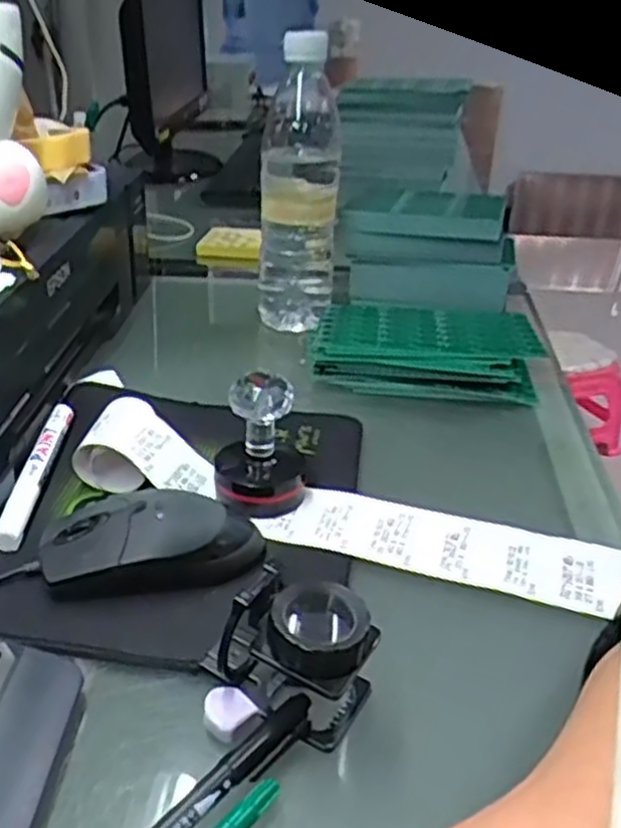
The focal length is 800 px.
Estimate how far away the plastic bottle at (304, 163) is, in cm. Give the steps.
Endpoints: (302, 29), (298, 332)
Real size ≈ 23.9 cm
Size in the image = √((302 - 298)² + (332 - 29)²) = 303 px
Distance from the camera = focal length × real size / size in the image = 800 × 23.9 / 303 = 63.1 cm
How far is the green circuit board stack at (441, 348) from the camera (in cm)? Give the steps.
Endpoints: (310, 341), (545, 355)
Real size ≈ 18.3 cm
Size in the image = √((545 - 310)² + (355 - 341)²) = 235 px
Distance from the camera = focal length × real size / size in the image = 800 × 18.3 / 235 = 62.3 cm
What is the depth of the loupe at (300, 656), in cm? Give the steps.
Endpoints: (323, 582), (324, 752)
Real size ≈ 7.0 cm
Size in the image = √((324 - 323)² + (752 - 582)²) = 170 px
Distance from the camera = focal length × real size / size in the image = 800 × 7.0 / 170 = 32.9 cm
